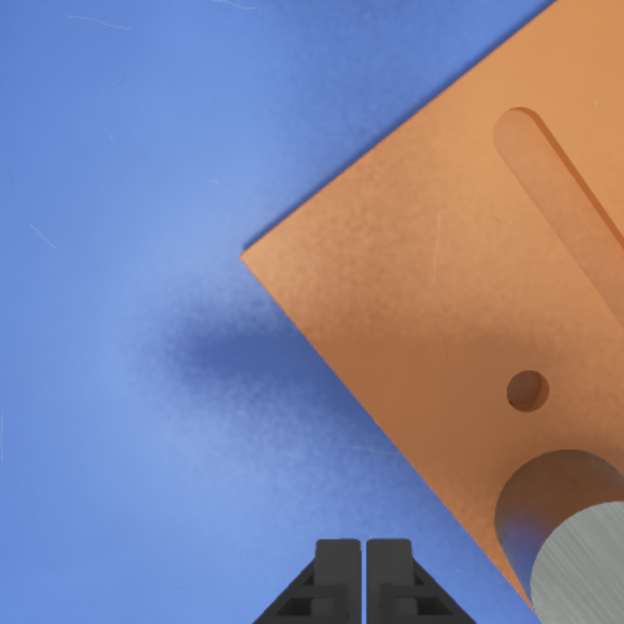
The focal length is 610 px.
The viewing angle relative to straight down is 10°.
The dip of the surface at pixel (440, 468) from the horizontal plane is 0°.
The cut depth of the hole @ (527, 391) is 10 millimeters.
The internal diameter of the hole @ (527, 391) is 14 millimeters.
